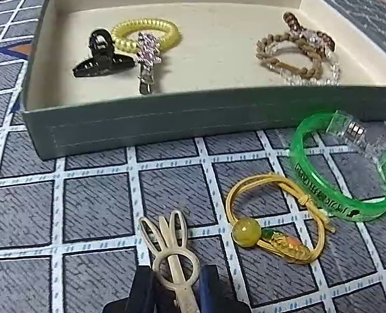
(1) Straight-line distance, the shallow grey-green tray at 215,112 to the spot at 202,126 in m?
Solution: 0.012
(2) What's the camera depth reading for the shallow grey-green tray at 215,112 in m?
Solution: 0.174
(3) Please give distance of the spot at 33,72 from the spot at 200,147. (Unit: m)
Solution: 0.110
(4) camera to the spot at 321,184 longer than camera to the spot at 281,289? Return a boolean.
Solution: True
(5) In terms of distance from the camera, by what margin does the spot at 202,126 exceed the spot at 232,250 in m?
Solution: 0.038
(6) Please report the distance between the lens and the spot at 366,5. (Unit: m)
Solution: 0.455
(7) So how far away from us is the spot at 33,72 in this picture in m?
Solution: 0.172
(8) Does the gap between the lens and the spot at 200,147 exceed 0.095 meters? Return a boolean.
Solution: True
